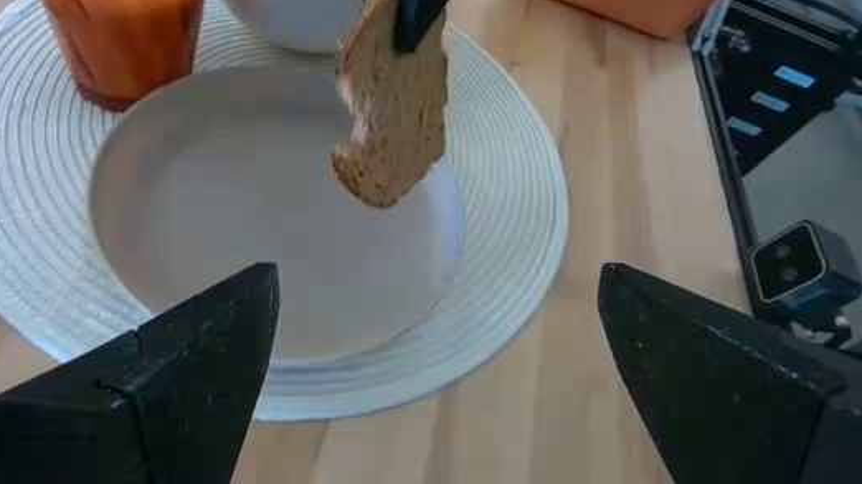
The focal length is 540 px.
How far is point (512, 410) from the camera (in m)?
0.248
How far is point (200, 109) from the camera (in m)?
0.297
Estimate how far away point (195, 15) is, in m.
0.278
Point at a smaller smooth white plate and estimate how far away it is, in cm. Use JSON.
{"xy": [220, 197], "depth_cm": 27.2}
